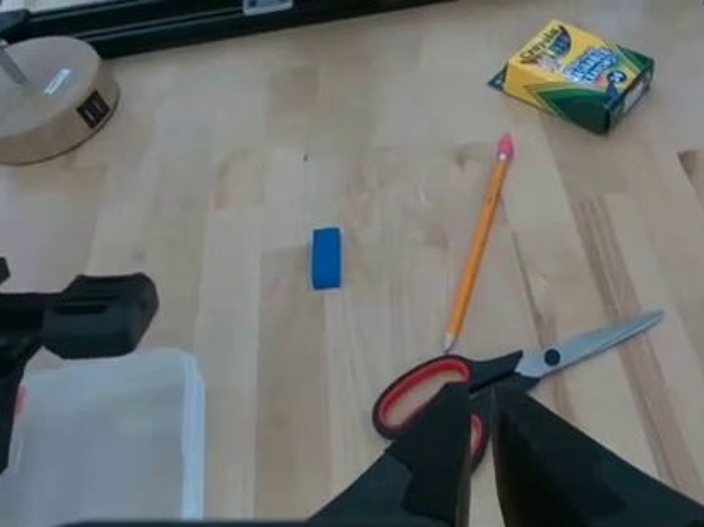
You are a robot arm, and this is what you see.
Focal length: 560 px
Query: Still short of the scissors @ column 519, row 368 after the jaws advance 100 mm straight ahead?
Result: Yes
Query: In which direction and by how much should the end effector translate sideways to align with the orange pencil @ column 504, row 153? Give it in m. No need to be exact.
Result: Estimate: 0.05 m to the right.
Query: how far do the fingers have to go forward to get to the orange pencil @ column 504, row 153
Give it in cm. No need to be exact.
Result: About 36 cm.
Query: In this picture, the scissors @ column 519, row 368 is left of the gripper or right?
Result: Right.
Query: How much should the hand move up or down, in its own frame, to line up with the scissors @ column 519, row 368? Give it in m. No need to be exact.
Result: You'd move 0.10 m down.
